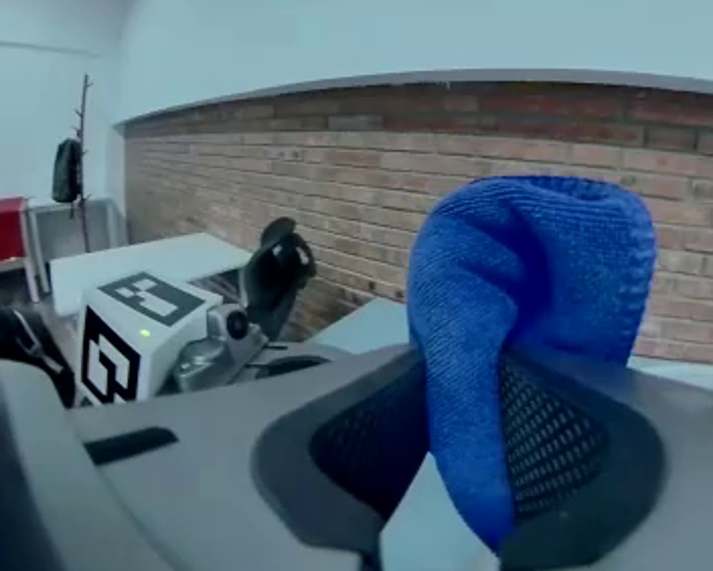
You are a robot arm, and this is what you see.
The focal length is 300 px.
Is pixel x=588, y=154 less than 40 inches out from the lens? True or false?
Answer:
True.
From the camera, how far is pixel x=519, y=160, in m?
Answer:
Approximately 0.639 metres.
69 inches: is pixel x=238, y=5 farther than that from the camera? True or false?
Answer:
False.
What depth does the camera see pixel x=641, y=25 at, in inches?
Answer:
It's roughly 10.3 inches from the lens.
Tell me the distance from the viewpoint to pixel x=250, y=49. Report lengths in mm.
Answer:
Somewhere near 1008 millimetres.
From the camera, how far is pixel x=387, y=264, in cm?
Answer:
Around 101.2 centimetres.
